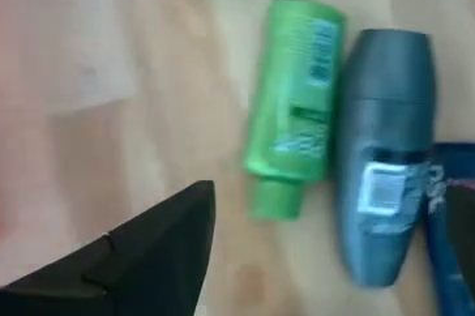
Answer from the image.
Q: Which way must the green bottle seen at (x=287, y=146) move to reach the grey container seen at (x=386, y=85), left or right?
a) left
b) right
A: b) right
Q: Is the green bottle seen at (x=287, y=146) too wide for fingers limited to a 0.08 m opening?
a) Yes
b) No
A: b) No
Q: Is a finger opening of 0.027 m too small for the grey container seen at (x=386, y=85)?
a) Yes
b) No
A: a) Yes
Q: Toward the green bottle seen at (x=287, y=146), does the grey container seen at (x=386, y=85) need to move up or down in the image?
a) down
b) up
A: a) down
